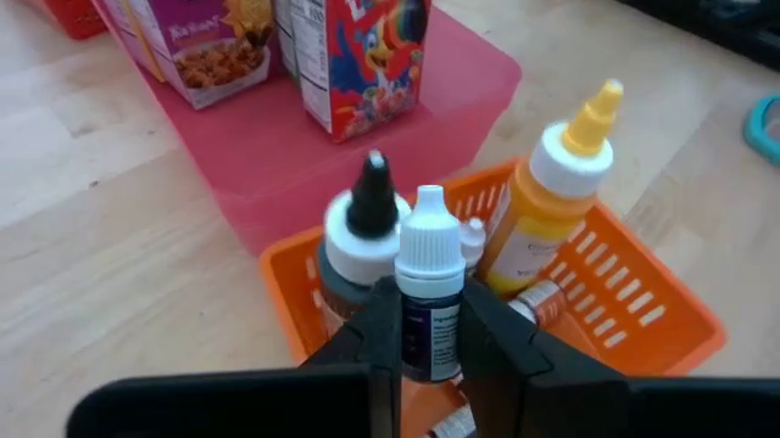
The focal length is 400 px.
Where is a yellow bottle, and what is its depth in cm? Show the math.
Position in the image: (555, 213)
Endpoints: (519, 163), (590, 207)
Span in the image = √((590 − 519)² + (207 − 163)²) = 84 px
Real span ≈ 3.2 cm
Depth = focal length × real span ÷ span in the image = 400 × 3.2 ÷ 84 = 15.2 cm
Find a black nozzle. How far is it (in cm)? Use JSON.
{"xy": [373, 202], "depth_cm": 10.2}
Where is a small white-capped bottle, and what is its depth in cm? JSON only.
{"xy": [429, 286], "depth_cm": 9.2}
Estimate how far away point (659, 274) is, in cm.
16.4
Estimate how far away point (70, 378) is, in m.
0.171
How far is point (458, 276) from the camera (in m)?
0.094
